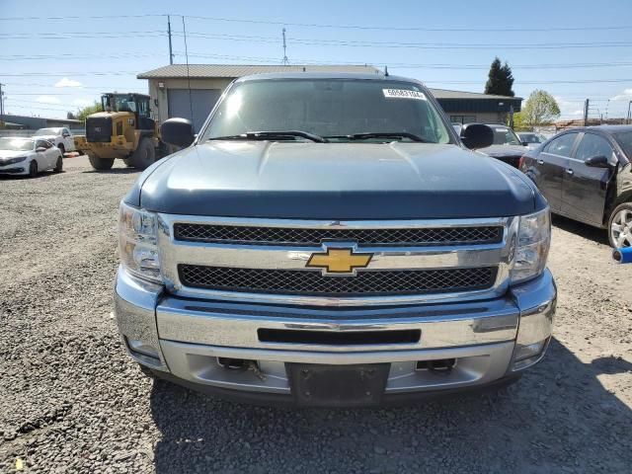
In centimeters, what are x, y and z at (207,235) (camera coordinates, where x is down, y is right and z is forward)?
(-1, -45, 206)

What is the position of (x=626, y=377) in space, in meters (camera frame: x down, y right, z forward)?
(0.87, 1.91, 3.03)

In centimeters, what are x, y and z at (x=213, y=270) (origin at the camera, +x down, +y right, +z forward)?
(14, -44, 210)

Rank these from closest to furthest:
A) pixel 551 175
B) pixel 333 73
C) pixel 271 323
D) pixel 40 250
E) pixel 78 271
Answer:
pixel 271 323, pixel 333 73, pixel 78 271, pixel 40 250, pixel 551 175

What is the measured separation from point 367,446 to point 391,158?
1.43 m

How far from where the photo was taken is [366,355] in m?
1.98

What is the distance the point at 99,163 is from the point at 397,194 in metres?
19.7

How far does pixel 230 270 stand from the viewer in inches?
81.8

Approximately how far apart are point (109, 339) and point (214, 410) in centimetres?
126

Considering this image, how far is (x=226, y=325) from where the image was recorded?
78.4 inches

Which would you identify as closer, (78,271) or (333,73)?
(333,73)

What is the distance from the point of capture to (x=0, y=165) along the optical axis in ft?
51.9

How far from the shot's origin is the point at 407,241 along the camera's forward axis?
2029mm

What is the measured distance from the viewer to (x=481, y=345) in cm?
204

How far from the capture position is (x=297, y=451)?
2.34m

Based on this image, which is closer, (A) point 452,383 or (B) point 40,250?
(A) point 452,383

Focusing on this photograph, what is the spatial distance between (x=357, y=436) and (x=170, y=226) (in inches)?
54.5

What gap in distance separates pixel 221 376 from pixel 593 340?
112 inches

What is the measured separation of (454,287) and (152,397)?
5.87 feet

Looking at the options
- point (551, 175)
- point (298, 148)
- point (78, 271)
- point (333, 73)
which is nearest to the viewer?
point (298, 148)

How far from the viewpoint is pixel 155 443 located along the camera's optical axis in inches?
93.5

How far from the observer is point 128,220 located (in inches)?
87.6
